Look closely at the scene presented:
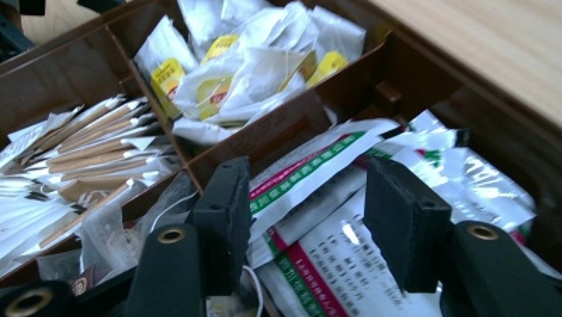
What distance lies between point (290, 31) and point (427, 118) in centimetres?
9.2

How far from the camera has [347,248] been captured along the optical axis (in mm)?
116

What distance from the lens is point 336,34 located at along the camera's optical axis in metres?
0.180

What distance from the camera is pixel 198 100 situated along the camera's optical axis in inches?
6.58

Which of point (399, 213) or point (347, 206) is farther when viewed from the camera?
point (347, 206)

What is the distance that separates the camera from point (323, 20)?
0.596 ft

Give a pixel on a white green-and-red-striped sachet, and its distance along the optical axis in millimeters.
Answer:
[316,164], 130 millimeters

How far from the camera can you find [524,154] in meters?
0.127

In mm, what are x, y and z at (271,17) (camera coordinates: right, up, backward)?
(-5, 84, -181)

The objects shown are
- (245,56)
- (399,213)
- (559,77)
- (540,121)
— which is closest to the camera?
(399,213)

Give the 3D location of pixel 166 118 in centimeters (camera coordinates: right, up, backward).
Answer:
(-6.8, 2.4, -18.1)

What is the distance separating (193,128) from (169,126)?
18 mm

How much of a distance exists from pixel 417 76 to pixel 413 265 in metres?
0.117

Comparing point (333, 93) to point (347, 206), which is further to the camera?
point (333, 93)

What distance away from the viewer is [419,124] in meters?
0.163

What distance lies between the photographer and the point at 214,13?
0.206 metres

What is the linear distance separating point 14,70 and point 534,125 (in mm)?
273

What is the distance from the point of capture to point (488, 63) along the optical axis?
210mm
